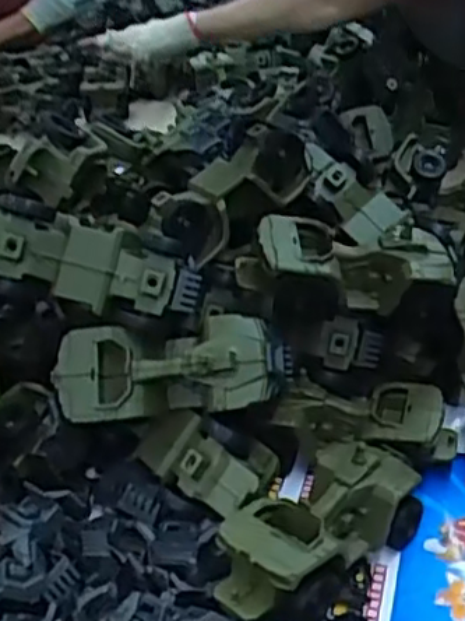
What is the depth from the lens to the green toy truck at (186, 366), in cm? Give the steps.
Edge pixels: (51, 379), (284, 357)
Physical size across the line of sight: about 19.9 cm
Size in the image = sqrt((284 - 51)^2 + (379 - 357)^2) = 234 px
Focal length: about 840 px
Depth = focal length * physical size / size in the image = 840 * 19.9 / 234 = 71.4 cm
